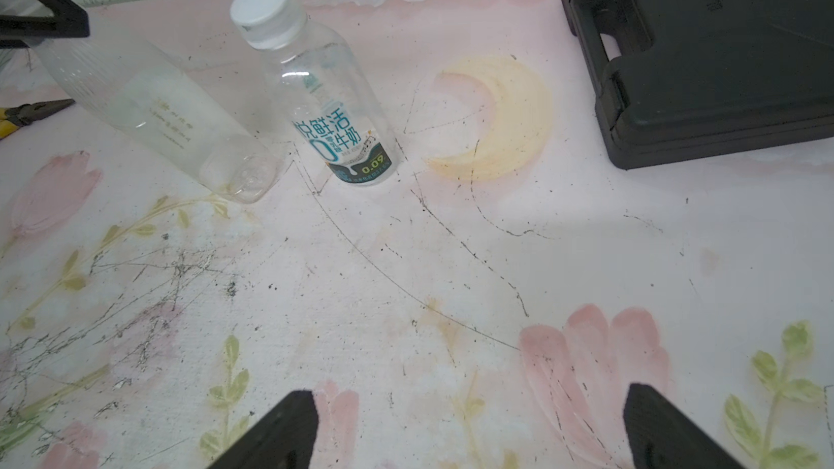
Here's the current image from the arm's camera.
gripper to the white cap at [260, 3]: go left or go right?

Left, I think.

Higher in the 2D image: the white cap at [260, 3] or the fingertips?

In the 2D image, the white cap at [260, 3] appears higher than the fingertips.

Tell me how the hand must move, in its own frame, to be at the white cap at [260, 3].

Move 127 mm to the left, 100 mm up and 174 mm forward.

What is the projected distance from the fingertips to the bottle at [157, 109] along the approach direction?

It's 194 mm.

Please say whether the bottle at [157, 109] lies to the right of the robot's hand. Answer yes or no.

no

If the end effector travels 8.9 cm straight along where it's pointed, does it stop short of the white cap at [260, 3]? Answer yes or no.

yes

